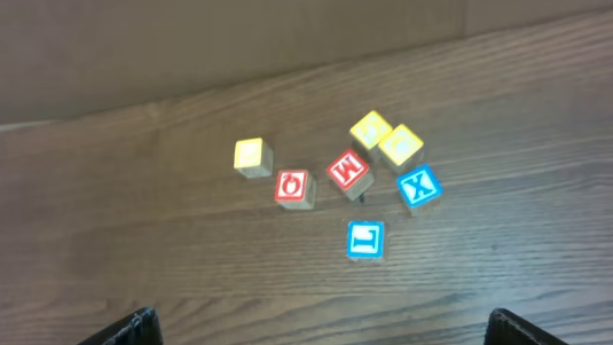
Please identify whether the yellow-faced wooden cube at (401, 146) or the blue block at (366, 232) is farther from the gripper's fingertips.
The yellow-faced wooden cube

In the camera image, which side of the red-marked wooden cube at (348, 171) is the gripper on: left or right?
Left

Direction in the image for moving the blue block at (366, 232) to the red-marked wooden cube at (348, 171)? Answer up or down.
Up

